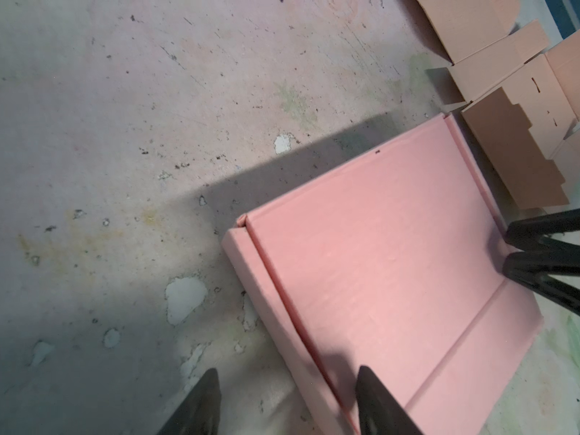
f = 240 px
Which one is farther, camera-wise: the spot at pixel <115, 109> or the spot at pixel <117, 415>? spot at pixel <115, 109>
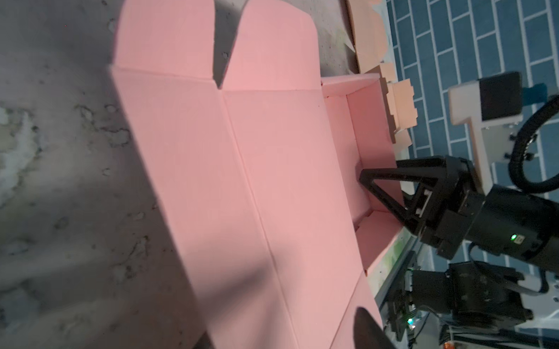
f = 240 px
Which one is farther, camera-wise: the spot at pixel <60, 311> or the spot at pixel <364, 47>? spot at pixel <364, 47>
